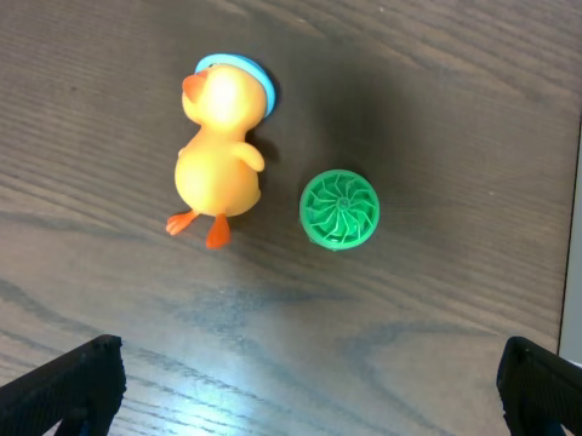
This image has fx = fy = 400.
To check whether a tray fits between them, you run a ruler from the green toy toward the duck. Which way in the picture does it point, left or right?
left
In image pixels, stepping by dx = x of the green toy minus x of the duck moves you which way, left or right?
right
